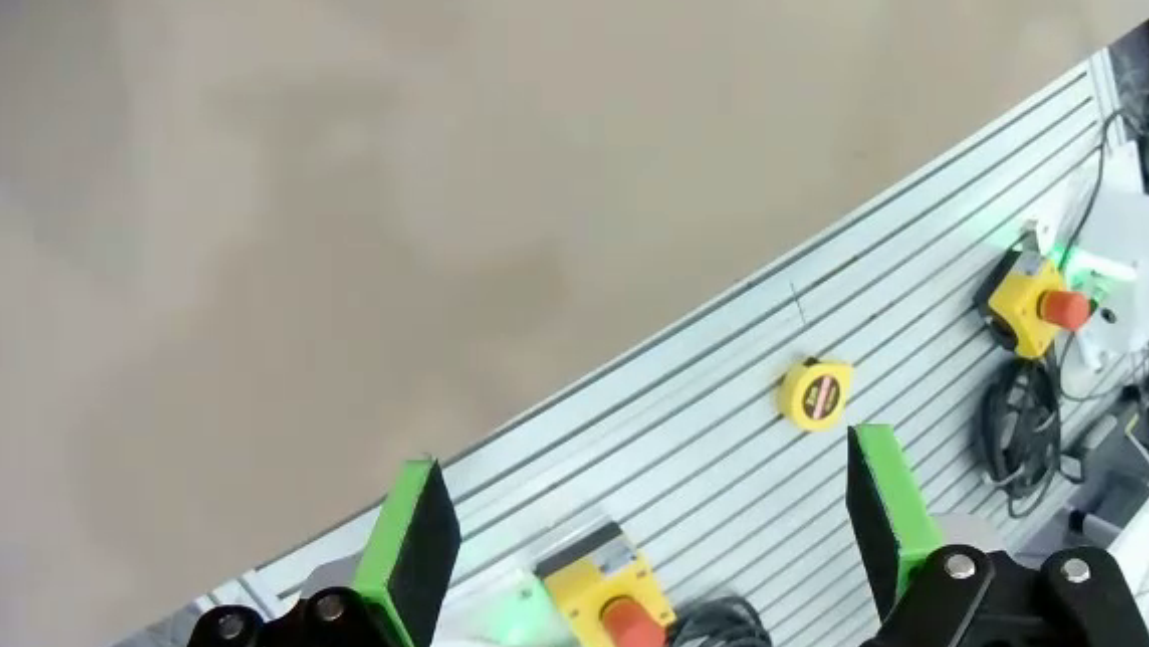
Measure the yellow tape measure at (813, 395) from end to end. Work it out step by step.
Physical size ≈ 5.6 cm
Endpoints: (807, 428), (819, 363)
Apparent size = √((819 − 807)² + (428 − 363)²) = 66 px
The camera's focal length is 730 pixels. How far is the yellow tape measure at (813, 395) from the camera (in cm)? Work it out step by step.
Depth = focal length × physical size / apparent size = 730 × 5.6 / 66 = 61.9 cm
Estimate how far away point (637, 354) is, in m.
0.538
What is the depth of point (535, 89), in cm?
33.5
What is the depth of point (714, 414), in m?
0.574
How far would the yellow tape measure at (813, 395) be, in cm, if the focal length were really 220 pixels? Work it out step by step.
Depth = focal length × physical size / apparent size = 220 × 5.6 / 66 = 18.7 cm
